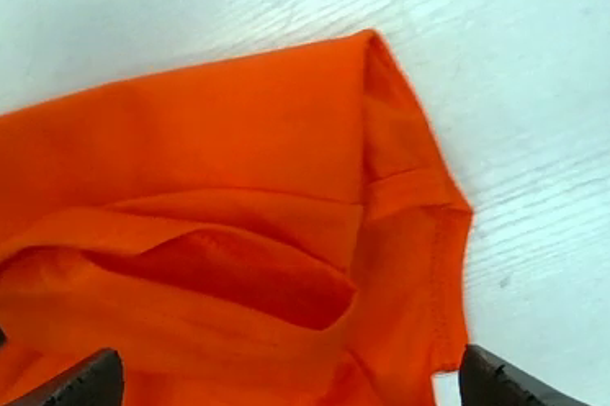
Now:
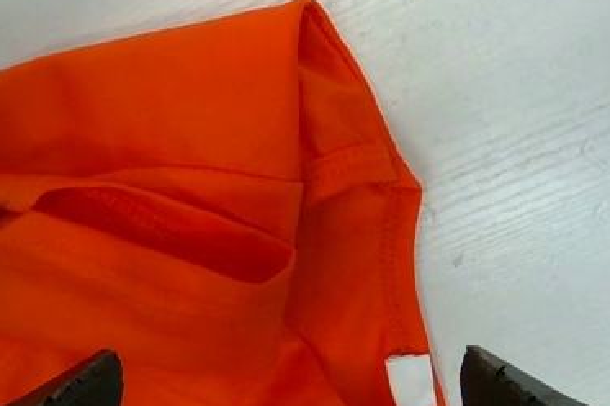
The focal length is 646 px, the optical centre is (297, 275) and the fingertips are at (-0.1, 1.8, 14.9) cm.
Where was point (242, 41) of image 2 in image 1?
[308, 69]
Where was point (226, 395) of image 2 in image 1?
[275, 405]
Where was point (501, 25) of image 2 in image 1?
[553, 58]
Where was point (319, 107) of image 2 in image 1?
[379, 133]
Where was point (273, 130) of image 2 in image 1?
[336, 155]
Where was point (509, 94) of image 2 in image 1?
[558, 123]
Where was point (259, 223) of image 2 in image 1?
[319, 245]
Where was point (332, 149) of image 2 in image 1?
[390, 173]
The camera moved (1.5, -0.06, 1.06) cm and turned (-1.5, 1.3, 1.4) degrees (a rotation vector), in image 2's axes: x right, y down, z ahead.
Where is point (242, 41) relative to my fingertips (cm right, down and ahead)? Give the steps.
Same point in image 1: (308, 69)
Lens distortion: small
Corrected for the turn = (308, 69) rotated by (1.5, -1.3, -1.4) degrees = (288, 50)
Parallax in x = 288 - 242 = 46 px
Pixels from centre = 288 - 297 = -9 px
Depth = (focal length * move right - pixels from centre * move ahead) / parallax = (646 * 1.5 - (-9) * 1.06) / 46 = (969 - (-9.54)) / 46 = 978.54 / 46 = 21.3 cm
Right of the camera = (x - centre x) * depth / focal length = (242 - 297) * 21.3 / 646 = -1.8 cm
Down from the camera = (y - centre y) * depth / focal length = (41 - 275) * 21.3 / 646 = -7.7 cm
Offset = (right, down, depth) - fingertips = (-1.8, -7.7, 21.3) - (-0.1, 1.8, 14.9) = (-1.7, -9.5, 6.4) cm
Between the fingers? no
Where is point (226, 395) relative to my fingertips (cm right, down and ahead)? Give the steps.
Same point in image 1: (275, 405)
Lens distortion: small
Corrected for the turn = (275, 405) rotated by (1.5, -1.3, -1.4) degrees = (263, 388)
Parallax in x = 263 - 226 = 37 px
Pixels from centre = 263 - 297 = -34 px
Depth = (focal length * move right - pixels from centre * move ahead) / parallax = (646 * 1.5 - (-34) * 1.06) / 37 = (969 - (-36.04)) / 37 = 1005.04 / 37 = 27.2 cm
Right of the camera = (x - centre x) * depth / focal length = (226 - 297) * 27.2 / 646 = -3.0 cm
Down from the camera = (y - centre y) * depth / focal length = (395 - 275) * 27.2 / 646 = 5.1 cm
Offset = (right, down, depth) - fingertips = (-3.0, 5.1, 27.2) - (-0.1, 1.8, 14.9) = (-2.9, 3.3, 12.3) cm
Between the fingers? no
